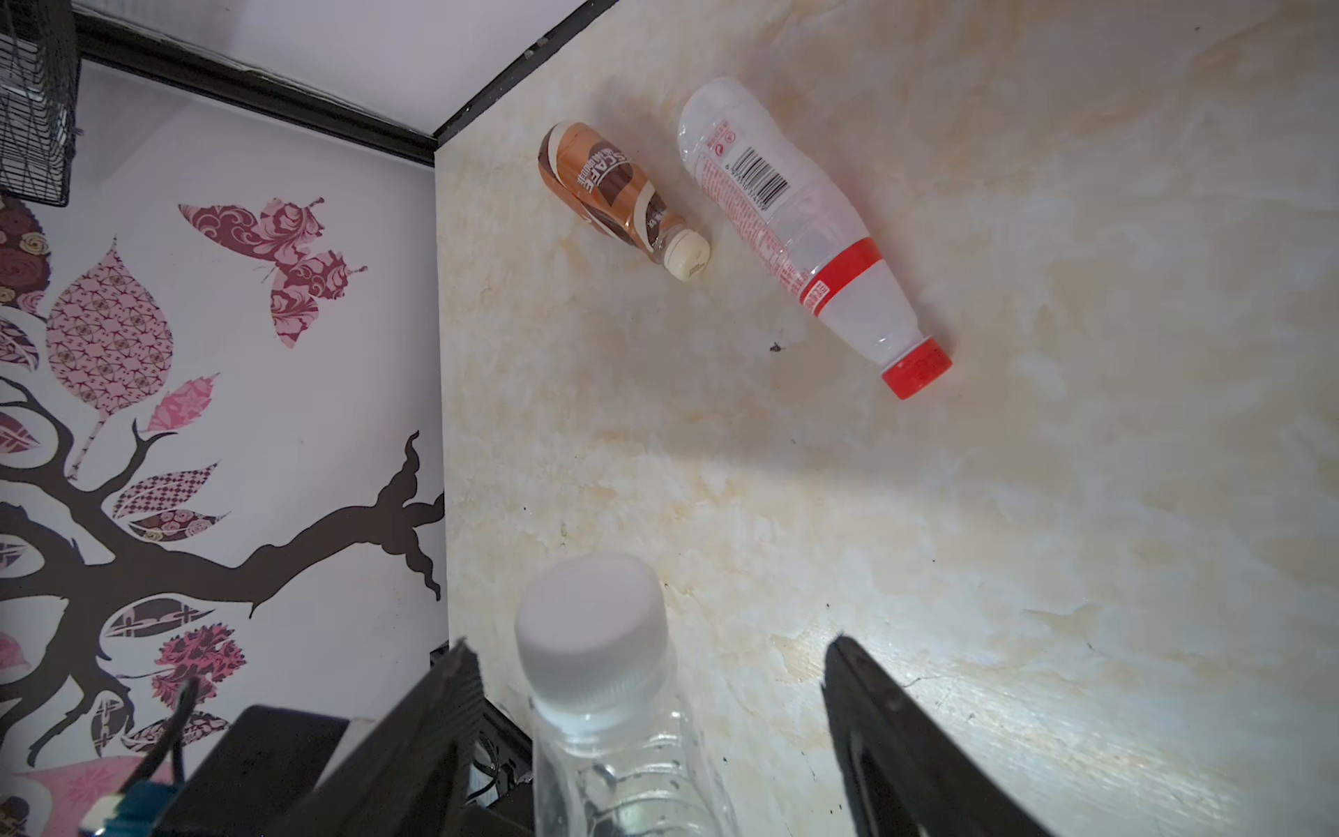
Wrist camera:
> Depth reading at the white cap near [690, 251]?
From the viewpoint of this photo, the white cap near [690, 251] is 0.330 meters away.
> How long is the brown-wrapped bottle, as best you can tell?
Based on the photo, the length of the brown-wrapped bottle is estimated at 0.164 meters.
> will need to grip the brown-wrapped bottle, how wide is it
The brown-wrapped bottle is approximately 0.052 meters in width.
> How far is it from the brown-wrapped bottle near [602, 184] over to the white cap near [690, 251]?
Between the brown-wrapped bottle near [602, 184] and the white cap near [690, 251], the distance is 0.085 meters.
